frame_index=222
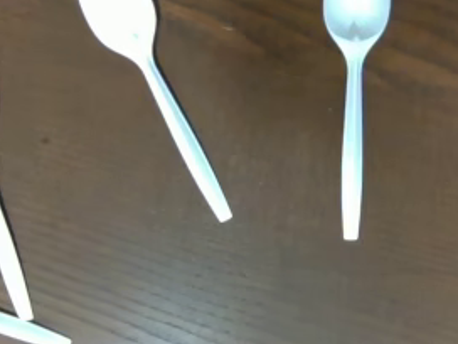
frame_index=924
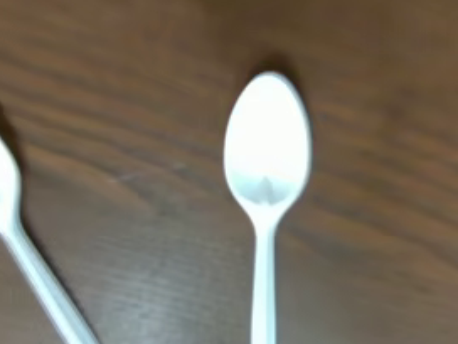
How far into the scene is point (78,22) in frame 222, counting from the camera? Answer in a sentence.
The estimated depth of point (78,22) in frame 222 from the camera is 32.5 cm.
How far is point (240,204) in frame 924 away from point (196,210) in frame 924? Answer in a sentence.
Taking depth into account, point (240,204) in frame 924 and point (196,210) in frame 924 are 2.1 cm apart.
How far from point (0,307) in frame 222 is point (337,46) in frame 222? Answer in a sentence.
The direct distance between point (337,46) in frame 222 and point (0,307) in frame 222 works out to 24.8 cm.
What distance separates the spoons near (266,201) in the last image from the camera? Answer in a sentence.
The range from the camera to the spoons near (266,201) in the last image is 24.9 cm.
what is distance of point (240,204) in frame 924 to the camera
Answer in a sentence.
Looking through the camera, point (240,204) in frame 924 is about 25.7 cm away.
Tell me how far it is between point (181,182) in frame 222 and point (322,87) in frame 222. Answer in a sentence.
Measured point to point, point (181,182) in frame 222 and point (322,87) in frame 222 are 9.8 cm apart.
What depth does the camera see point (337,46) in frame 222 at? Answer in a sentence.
From where the picture was taken, point (337,46) in frame 222 is about 31.8 cm away.
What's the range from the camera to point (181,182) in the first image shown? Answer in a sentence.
Point (181,182) in the first image shown is at a depth of 31.8 cm.
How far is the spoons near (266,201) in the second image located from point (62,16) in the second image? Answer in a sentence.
The real-world distance between the spoons near (266,201) in the second image and point (62,16) in the second image is approximately 12.3 cm.
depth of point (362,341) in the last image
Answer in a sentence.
The camera depth at point (362,341) in the last image is 26.1 cm.
